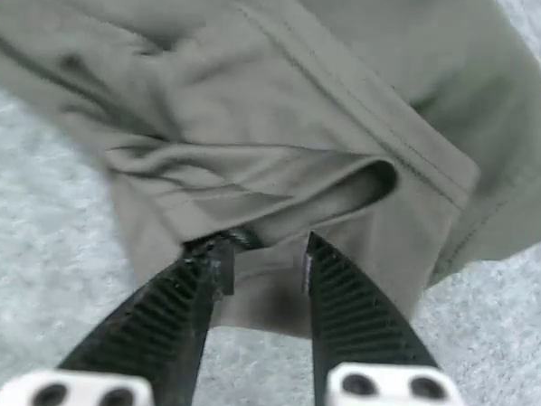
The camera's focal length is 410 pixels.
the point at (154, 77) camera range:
13 centimetres
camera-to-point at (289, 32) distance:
13 centimetres
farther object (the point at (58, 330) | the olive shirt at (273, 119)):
The point at (58, 330)
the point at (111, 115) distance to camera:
14 centimetres
